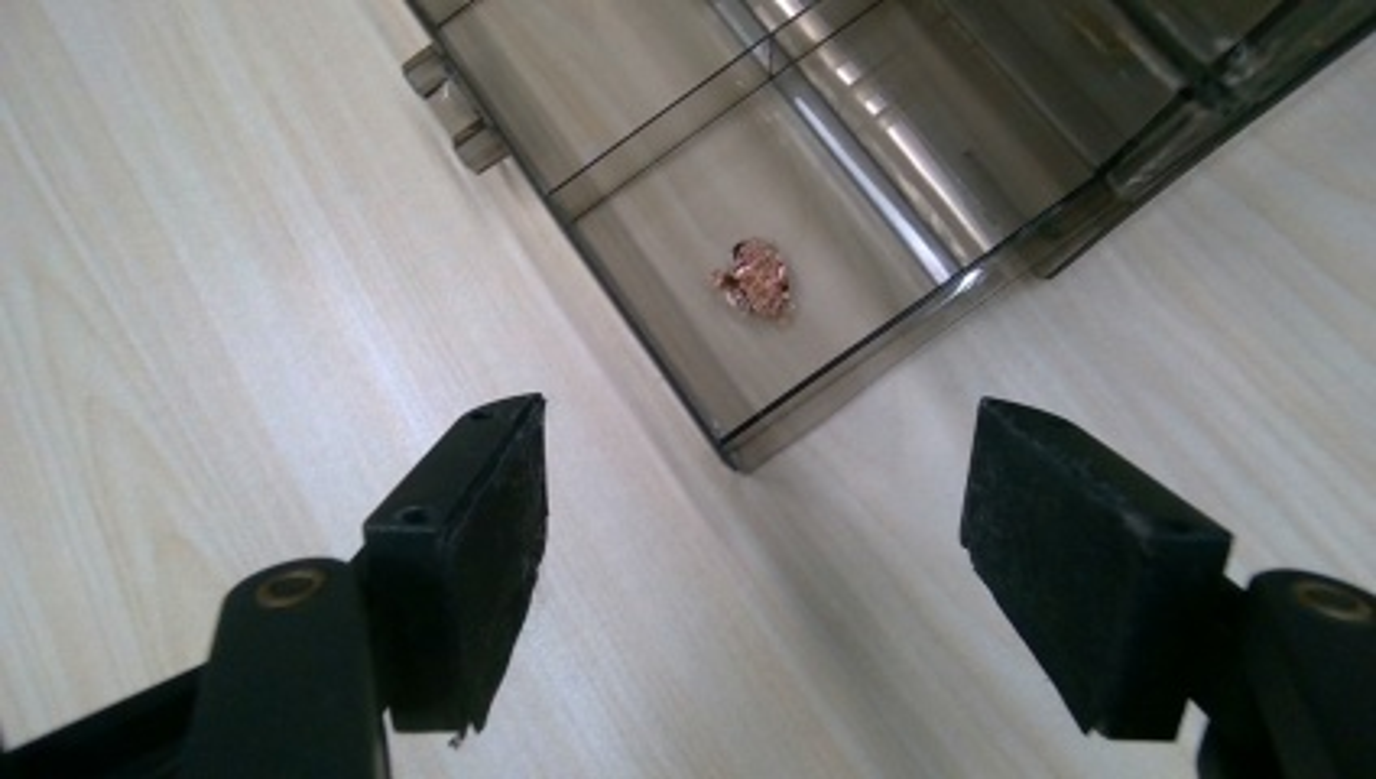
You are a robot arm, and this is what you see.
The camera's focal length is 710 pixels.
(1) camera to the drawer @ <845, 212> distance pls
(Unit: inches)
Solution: It's about 7.0 inches away.
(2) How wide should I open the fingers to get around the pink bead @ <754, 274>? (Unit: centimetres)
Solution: Just about 1.8 centimetres.
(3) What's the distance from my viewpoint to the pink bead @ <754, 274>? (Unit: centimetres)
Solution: The pink bead @ <754, 274> sits about 17.5 centimetres away.
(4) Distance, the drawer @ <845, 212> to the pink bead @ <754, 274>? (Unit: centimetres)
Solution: They're about 2.9 centimetres apart.
